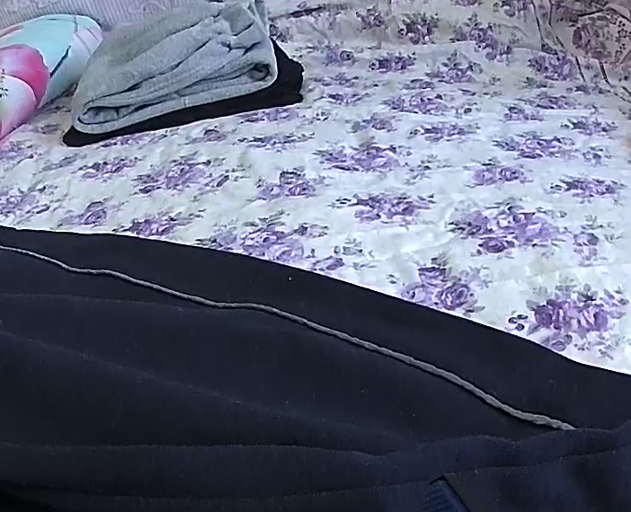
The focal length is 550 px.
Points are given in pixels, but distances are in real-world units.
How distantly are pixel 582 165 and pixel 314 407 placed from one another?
351mm

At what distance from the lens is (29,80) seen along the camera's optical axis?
68.2cm

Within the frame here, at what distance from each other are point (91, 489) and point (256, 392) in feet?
0.277

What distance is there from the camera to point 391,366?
0.699 ft

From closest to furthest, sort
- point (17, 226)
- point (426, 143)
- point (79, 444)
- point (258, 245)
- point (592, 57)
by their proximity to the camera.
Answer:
point (79, 444)
point (258, 245)
point (17, 226)
point (426, 143)
point (592, 57)

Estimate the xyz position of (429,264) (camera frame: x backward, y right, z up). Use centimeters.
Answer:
(-31.7, 6.6, -0.4)

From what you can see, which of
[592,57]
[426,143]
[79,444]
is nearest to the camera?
[79,444]

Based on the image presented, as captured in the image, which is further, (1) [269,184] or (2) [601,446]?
(1) [269,184]

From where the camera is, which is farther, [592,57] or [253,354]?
[592,57]

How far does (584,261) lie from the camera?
0.296 meters

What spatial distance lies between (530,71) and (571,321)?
1.842 ft

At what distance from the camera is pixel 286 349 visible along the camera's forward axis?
0.220 m

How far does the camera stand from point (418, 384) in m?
0.207

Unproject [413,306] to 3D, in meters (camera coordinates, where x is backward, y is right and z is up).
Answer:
(-0.246, 0.044, -0.022)

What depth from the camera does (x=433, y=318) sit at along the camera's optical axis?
23.9 centimetres

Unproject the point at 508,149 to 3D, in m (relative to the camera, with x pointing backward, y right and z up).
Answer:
(-0.471, 0.175, 0.097)

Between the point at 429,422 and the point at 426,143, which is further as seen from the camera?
the point at 426,143

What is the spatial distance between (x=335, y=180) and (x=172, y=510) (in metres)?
0.328

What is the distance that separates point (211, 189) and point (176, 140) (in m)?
0.148

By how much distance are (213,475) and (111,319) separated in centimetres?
12.2

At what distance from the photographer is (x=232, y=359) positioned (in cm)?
21.6

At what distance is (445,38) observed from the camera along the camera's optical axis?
765mm

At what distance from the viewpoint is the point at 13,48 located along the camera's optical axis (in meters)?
0.710
